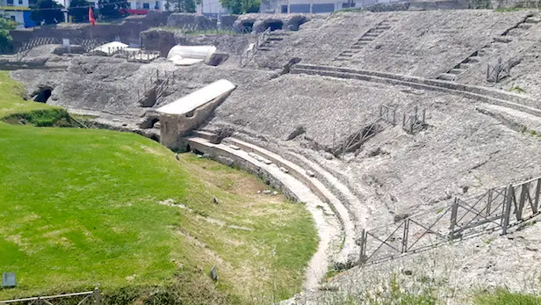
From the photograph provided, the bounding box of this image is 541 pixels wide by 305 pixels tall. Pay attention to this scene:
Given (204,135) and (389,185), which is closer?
(389,185)

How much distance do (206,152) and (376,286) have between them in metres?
21.1

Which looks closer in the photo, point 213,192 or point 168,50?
point 213,192

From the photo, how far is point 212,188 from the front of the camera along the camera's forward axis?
78.4 feet

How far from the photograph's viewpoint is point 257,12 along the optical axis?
6209 cm

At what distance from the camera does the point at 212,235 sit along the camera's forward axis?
18.6 m

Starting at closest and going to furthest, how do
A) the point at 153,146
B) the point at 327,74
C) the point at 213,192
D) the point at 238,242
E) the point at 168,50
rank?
the point at 238,242, the point at 213,192, the point at 153,146, the point at 327,74, the point at 168,50

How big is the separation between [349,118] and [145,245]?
1455 cm

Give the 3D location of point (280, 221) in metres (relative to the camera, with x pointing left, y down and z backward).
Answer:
(-0.36, 2.49, -20.93)

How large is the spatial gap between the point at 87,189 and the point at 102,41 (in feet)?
174

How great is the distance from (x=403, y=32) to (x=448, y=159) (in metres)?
17.2

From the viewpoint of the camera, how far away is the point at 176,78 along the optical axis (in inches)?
1616

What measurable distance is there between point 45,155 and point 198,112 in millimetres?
11258

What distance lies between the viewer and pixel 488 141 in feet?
66.1

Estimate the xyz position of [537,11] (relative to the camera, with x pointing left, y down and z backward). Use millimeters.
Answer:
(-13767, -7264, -30393)

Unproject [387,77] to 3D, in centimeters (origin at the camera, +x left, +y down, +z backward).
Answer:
(-628, -400, -3119)

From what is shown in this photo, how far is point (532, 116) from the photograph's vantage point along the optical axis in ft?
70.1

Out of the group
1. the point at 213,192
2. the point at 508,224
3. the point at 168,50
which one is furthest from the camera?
the point at 168,50

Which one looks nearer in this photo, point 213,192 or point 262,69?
point 213,192

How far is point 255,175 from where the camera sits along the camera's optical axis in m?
27.2

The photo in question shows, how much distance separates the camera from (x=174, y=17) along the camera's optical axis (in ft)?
207

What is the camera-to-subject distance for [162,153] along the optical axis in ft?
91.7

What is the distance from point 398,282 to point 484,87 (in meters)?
16.7
